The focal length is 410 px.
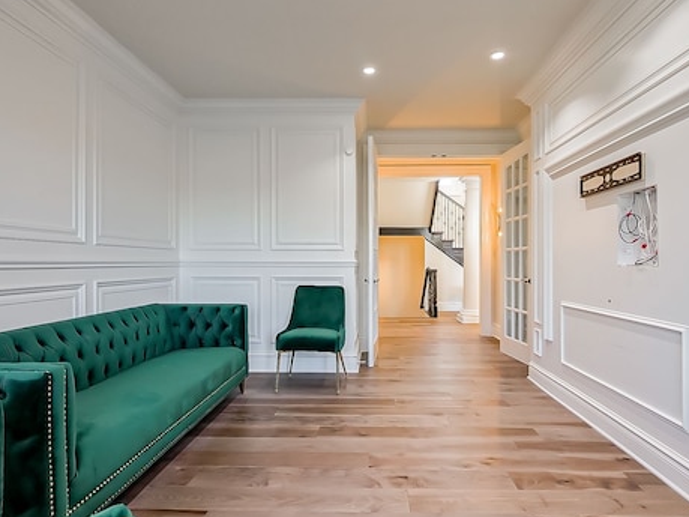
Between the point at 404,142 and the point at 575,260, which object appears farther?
the point at 404,142

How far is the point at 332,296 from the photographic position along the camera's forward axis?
4097 millimetres

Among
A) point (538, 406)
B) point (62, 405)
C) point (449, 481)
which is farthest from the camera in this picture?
point (538, 406)

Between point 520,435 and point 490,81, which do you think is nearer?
point 520,435

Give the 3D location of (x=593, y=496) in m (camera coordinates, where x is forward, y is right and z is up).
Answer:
(1.93, 1.24, -1.18)

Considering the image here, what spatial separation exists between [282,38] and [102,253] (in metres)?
2.07

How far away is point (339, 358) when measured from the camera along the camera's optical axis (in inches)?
154

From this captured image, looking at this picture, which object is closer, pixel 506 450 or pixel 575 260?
pixel 506 450

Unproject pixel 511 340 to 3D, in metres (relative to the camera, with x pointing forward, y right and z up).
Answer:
(4.87, 2.06, -1.00)

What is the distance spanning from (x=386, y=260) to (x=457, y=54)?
714cm

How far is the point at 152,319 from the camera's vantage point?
10.9 ft

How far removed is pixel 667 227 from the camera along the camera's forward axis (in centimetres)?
204

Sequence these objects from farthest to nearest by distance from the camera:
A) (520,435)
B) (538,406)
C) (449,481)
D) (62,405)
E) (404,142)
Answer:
(404,142), (538,406), (520,435), (449,481), (62,405)

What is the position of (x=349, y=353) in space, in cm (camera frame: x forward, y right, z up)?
(430, 7, -101)

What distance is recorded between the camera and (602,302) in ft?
8.64

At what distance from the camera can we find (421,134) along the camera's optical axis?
206 inches

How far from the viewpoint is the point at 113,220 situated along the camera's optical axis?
3278 mm

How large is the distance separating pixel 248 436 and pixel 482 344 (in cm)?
380

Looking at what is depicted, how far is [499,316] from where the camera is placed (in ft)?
18.8

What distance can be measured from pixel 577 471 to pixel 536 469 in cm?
22

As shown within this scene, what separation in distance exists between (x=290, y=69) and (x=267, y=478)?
3129 millimetres

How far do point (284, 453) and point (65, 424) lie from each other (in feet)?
4.33

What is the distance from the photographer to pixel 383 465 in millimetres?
2320
